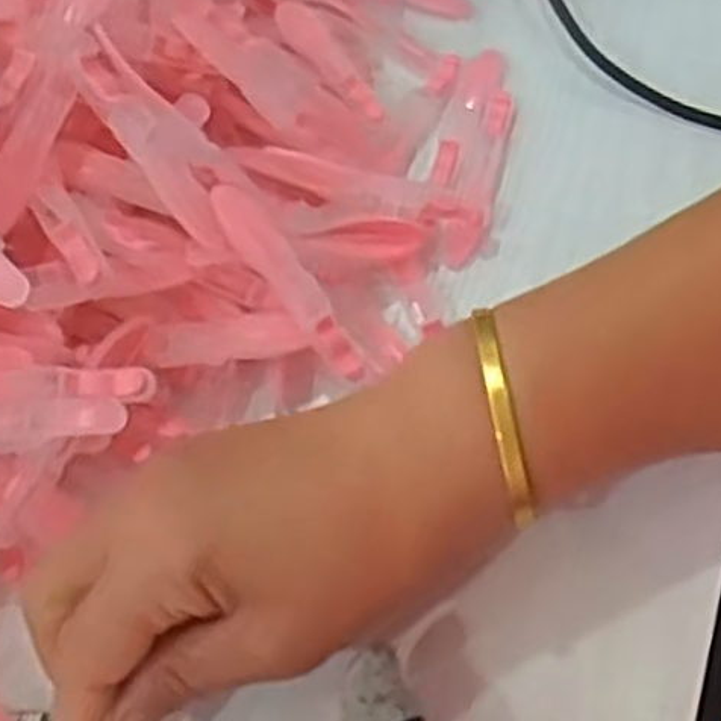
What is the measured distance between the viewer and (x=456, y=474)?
28.3cm

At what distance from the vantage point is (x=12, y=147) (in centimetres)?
35.9

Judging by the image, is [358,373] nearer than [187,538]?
No

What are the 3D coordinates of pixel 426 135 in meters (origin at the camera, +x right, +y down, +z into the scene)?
(0.026, -0.087, 0.417)

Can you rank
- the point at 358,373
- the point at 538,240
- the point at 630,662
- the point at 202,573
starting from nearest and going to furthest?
the point at 202,573, the point at 630,662, the point at 358,373, the point at 538,240

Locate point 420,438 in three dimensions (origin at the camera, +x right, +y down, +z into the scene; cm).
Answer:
(1.6, 2.0, 28.7)

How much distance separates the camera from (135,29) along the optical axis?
38.9 cm

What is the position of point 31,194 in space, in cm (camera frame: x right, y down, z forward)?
(-10.1, -5.2, 35.2)

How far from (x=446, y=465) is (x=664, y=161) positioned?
0.180 meters

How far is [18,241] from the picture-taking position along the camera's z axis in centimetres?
35.1

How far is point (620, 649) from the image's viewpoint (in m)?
0.306

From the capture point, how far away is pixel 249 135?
403 mm

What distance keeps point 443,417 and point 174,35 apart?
0.183 meters

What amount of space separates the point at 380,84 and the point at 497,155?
6.7cm

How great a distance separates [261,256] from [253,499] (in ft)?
0.349

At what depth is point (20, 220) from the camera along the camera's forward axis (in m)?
0.351

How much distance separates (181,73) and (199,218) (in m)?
0.068

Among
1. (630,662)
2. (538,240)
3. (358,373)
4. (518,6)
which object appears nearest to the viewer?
(630,662)

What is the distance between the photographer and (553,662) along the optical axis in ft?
1.016

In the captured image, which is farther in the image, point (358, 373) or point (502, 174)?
point (502, 174)

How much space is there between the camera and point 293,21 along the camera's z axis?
1.441 ft

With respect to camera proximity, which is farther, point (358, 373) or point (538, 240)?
point (538, 240)

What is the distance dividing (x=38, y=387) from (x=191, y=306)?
0.059 m
